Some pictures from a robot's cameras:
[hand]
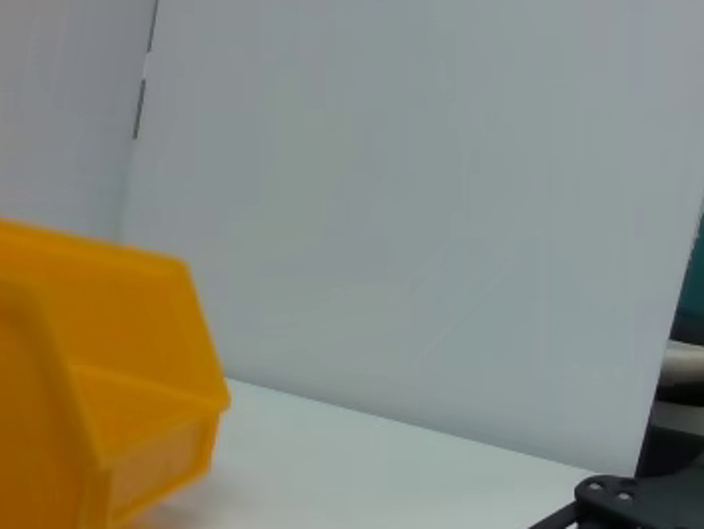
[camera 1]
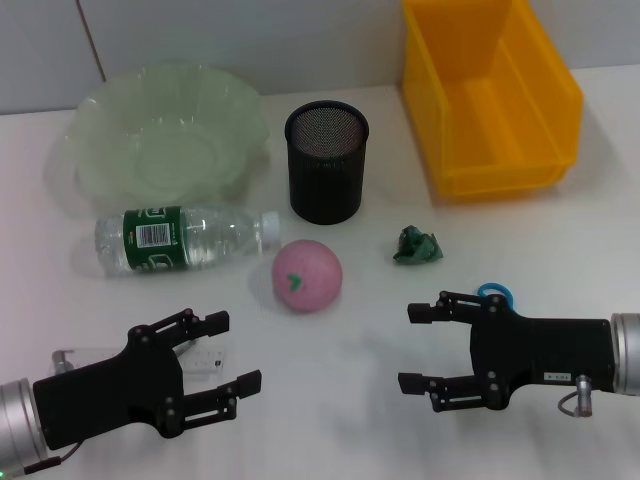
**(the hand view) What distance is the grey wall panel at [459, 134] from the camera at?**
It's about 848 mm away.

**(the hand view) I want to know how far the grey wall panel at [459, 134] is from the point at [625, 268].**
I get 142 mm.

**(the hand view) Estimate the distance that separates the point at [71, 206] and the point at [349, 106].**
It's about 207 mm.

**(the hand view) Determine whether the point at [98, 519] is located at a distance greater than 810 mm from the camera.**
No

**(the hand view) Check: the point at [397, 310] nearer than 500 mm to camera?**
No

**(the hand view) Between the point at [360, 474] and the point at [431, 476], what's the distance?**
That's roughly 53 mm.

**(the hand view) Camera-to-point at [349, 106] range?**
Roughly 863 mm.

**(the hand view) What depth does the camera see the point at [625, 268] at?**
Approximately 831 mm.

